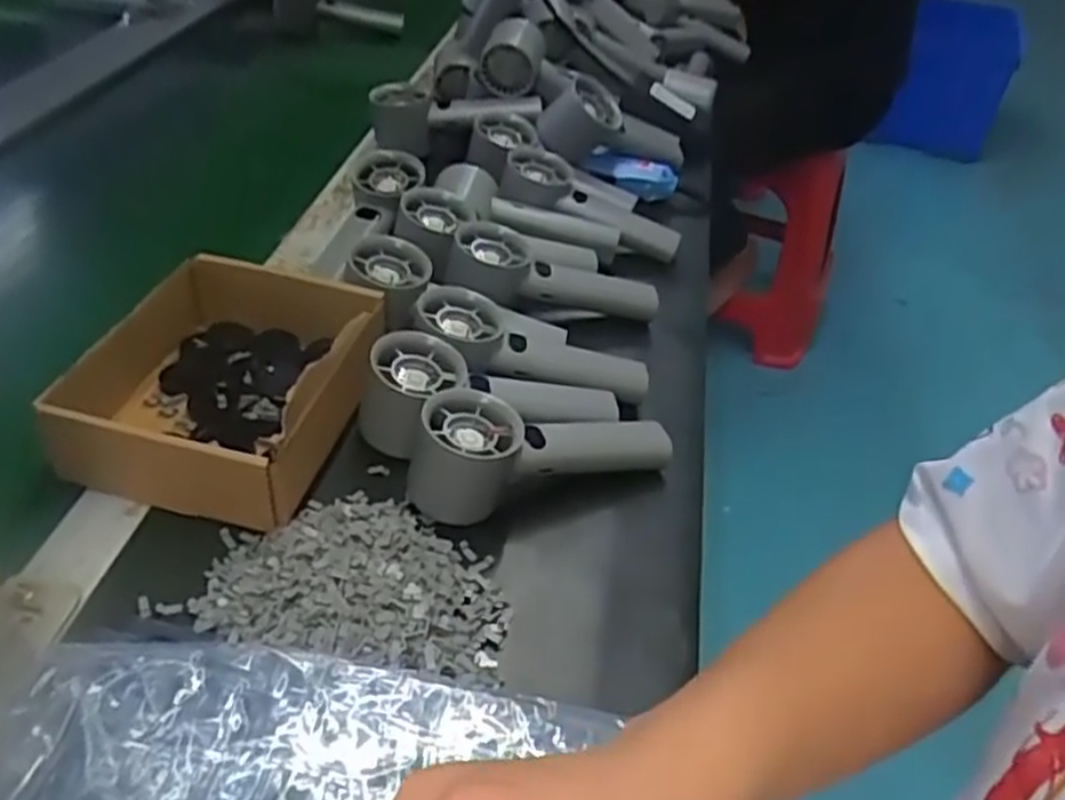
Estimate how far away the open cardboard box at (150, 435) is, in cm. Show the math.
Edge pixels: (37, 397), (322, 468)
Actual size ≈ 17.4 cm
Size in the image = √((322 − 37)² + (468 − 397)²) = 294 px
Focal length ≈ 860 px
Depth = focal length × actual size ÷ size in the image = 860 × 17.4 ÷ 294 = 50.9 cm
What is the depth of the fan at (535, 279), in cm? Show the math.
Edge pixels: (452, 242), (651, 319)
Actual size ≈ 15.7 cm
Size in the image = √((651 − 452)² + (319 − 242)²) = 213 px
Depth = focal length × actual size ÷ size in the image = 860 × 15.7 ÷ 213 = 63.4 cm
